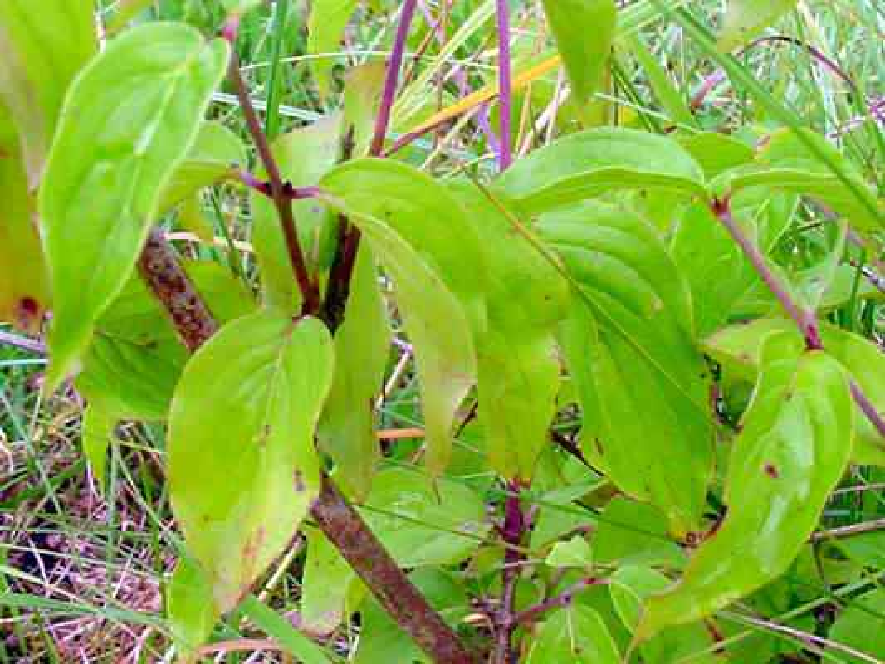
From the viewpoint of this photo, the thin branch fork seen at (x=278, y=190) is 0.363 m away.
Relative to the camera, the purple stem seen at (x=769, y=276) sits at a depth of 0.382 m.
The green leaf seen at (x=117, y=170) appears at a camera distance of 0.297 m.
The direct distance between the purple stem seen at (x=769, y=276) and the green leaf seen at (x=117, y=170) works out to 0.152 m.
